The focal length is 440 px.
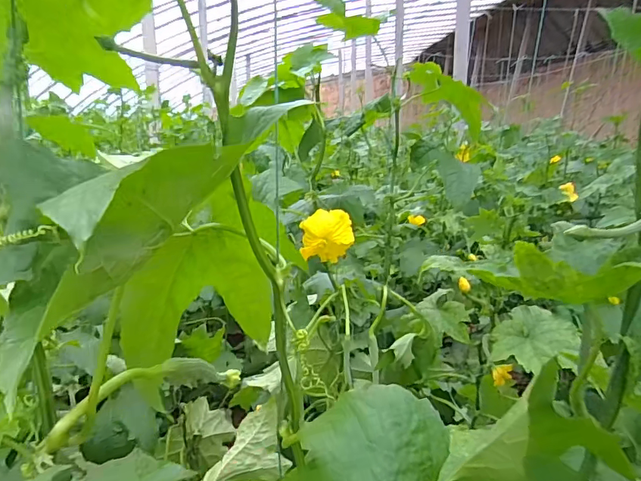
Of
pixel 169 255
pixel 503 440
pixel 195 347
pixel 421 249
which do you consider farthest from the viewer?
pixel 421 249

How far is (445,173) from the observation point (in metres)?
0.78

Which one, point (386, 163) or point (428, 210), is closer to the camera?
point (386, 163)

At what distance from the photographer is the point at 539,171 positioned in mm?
1829

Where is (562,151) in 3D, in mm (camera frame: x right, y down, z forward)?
(1402, -518, 2526)

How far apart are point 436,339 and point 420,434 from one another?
66.5 centimetres

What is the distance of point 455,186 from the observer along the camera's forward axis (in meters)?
0.77

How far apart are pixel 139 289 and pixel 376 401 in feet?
0.71

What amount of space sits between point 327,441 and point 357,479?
0.075 ft

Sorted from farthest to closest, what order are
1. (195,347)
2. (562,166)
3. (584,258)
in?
(562,166) > (195,347) > (584,258)

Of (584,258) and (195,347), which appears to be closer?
(584,258)

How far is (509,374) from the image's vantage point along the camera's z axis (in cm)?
85.5

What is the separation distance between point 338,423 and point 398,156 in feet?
2.25

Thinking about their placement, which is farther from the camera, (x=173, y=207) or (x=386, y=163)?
(x=386, y=163)

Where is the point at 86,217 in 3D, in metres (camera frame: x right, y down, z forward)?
(-0.078, -0.008, 0.148)

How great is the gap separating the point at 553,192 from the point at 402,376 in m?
1.26

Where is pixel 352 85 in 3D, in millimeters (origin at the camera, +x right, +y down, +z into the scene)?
(57, -278, 787)

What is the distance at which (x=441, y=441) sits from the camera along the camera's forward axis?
233mm

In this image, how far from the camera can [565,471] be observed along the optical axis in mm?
295

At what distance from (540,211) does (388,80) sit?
1.18 metres

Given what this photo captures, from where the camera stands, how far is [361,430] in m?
0.23

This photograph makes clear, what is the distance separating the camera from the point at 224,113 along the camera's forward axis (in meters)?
0.28

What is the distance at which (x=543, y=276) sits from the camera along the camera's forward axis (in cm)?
24.1
